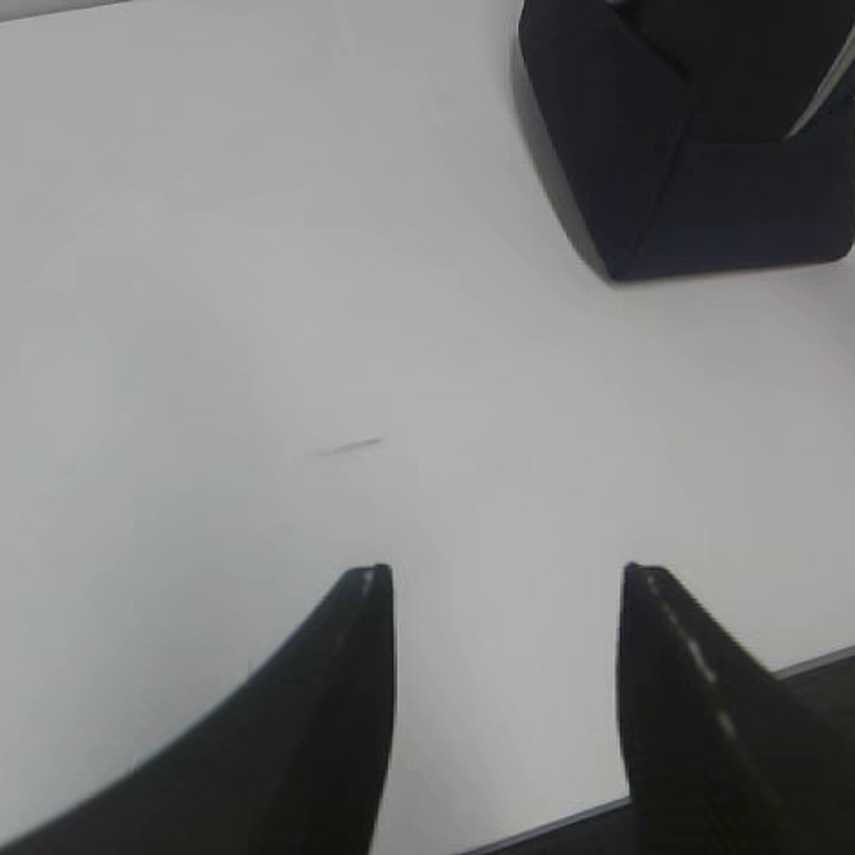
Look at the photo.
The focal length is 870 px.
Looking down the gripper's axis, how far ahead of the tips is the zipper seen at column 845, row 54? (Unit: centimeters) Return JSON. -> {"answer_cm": 30}
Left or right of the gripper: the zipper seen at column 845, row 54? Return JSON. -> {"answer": "right"}
